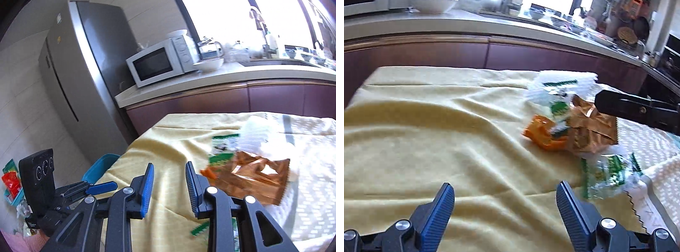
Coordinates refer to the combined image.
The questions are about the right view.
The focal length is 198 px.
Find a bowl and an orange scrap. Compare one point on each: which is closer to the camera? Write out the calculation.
Bowl: at (433, 5), depth ~ 54.8 cm
Orange scrap: at (543, 135), depth ~ 25.2 cm
Depths: 25.2 < 54.8
Closer: orange scrap
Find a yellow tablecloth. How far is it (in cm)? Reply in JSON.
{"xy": [425, 146], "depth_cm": 21.2}
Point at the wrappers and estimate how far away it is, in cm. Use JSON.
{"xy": [570, 126], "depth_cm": 23.8}
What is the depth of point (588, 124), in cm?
23.4
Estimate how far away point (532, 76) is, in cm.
43.7
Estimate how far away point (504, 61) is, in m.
0.68
